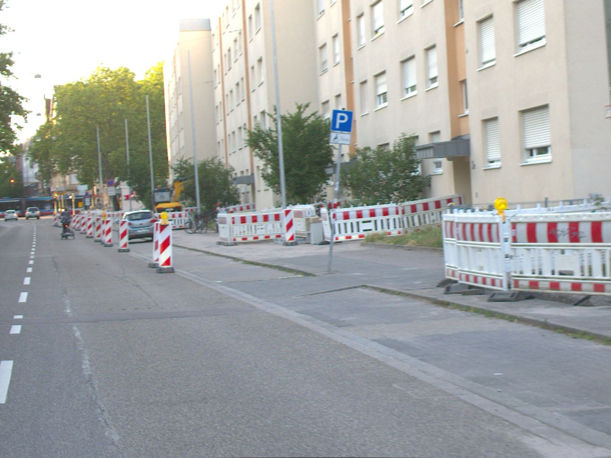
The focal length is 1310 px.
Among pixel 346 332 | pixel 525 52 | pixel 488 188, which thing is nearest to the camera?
pixel 346 332

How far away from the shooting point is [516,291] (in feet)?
55.5

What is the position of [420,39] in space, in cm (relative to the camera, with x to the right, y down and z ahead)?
(401, -658, 4561)

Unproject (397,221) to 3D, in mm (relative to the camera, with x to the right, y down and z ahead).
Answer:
(2793, -229, 39779)

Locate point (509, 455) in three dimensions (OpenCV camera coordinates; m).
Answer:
(1.23, 1.36, 7.88)

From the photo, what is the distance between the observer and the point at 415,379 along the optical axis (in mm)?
11202

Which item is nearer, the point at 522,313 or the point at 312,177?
the point at 522,313

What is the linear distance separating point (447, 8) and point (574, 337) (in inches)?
1147

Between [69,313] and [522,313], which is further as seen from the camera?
[69,313]

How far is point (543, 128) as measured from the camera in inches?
1298

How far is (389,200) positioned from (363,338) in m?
28.8

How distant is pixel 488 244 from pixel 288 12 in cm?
4968

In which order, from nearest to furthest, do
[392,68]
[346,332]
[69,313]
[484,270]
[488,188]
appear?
[346,332], [484,270], [69,313], [488,188], [392,68]

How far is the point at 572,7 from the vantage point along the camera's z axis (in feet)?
97.7

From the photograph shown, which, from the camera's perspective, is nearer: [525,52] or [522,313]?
[522,313]

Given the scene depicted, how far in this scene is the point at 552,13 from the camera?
1250 inches

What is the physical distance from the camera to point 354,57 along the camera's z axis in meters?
59.2

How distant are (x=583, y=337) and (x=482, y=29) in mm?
25471

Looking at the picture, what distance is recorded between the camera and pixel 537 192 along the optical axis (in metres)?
33.3

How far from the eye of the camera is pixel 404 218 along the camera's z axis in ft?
131

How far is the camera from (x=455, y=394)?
411 inches

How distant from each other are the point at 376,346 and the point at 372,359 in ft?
3.65

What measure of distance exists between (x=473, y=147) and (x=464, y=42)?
396 cm
